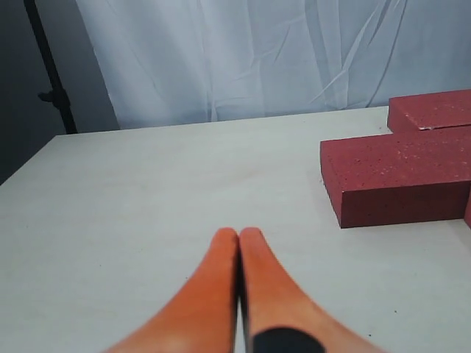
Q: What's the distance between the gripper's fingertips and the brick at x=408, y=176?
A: 0.328 m
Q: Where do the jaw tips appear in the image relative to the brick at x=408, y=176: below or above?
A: below
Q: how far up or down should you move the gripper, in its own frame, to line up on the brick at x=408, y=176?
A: down: 0.082 m
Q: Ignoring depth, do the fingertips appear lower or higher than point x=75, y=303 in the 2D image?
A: higher
